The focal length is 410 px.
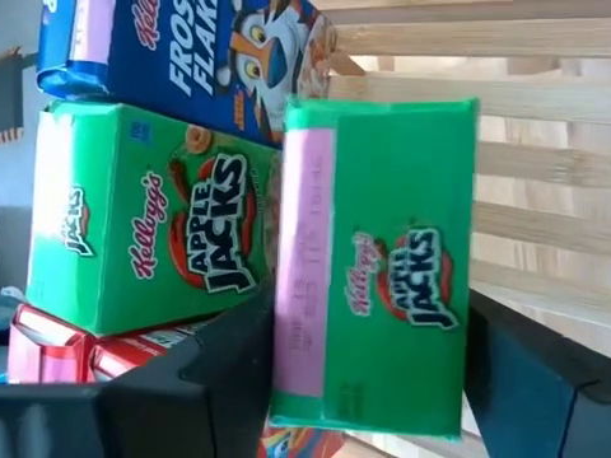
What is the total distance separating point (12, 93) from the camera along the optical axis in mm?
2250

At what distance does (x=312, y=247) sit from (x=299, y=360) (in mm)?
23

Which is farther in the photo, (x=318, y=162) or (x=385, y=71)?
(x=385, y=71)

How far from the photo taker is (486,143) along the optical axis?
172mm

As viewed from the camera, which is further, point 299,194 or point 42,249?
point 42,249

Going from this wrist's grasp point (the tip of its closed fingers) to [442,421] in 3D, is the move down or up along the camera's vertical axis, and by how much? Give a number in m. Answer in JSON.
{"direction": "down", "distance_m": 0.018}

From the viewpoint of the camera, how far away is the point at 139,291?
0.460 feet

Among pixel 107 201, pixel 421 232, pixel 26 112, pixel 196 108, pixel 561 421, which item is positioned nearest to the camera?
pixel 561 421

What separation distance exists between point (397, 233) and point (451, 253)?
11 millimetres

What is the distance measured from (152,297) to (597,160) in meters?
0.172

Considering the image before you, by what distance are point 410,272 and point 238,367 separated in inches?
1.46

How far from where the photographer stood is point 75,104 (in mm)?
129

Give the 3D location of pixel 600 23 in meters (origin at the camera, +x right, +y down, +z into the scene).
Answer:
(0.113, -0.079, 0.150)

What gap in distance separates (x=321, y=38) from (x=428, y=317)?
0.164 meters

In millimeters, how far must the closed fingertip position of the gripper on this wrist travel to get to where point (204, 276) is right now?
79

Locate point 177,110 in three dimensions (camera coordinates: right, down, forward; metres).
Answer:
(-0.043, -0.040, 0.143)

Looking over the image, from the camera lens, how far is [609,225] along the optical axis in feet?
0.488

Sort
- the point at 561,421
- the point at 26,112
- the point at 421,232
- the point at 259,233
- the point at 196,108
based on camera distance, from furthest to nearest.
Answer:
the point at 26,112 > the point at 259,233 > the point at 196,108 > the point at 421,232 > the point at 561,421

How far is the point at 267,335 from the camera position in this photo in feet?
0.288

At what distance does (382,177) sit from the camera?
82 millimetres

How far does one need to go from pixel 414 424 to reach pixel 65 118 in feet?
0.420

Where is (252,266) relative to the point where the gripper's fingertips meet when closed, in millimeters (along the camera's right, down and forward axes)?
(-41, -3, 78)

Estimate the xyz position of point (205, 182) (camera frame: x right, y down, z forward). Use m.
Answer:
(-0.037, -0.017, 0.157)

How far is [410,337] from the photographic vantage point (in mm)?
81

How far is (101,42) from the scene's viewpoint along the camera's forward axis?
12.1cm

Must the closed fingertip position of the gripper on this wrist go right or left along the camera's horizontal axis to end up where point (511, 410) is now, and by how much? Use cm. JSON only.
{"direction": "right", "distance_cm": 2.1}

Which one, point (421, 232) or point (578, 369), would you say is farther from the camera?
point (421, 232)
